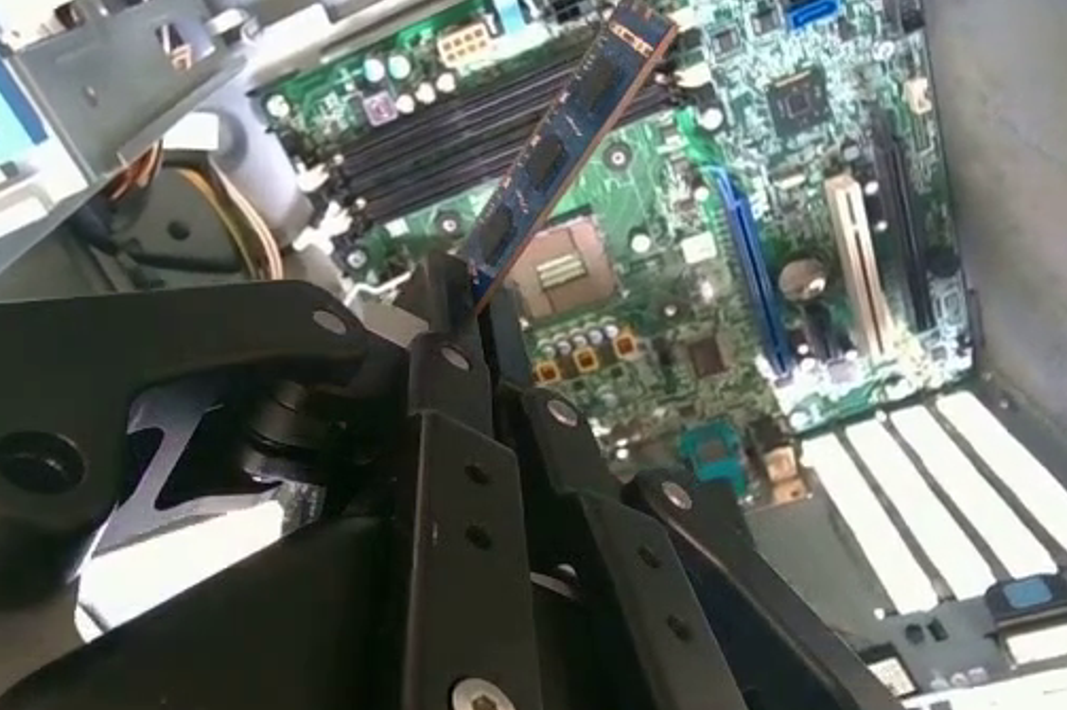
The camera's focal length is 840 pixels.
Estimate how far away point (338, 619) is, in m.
0.074
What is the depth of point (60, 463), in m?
0.071
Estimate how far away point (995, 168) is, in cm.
30.4
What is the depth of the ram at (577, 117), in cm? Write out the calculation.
Actual size ≈ 5.2 cm
Edges: (470, 263), (654, 14)
Apparent size = √((654 − 470)² + (263 − 14)²) = 310 px
Distance from the camera = focal length × actual size ÷ apparent size = 840 × 5.2 ÷ 310 = 14.1 cm
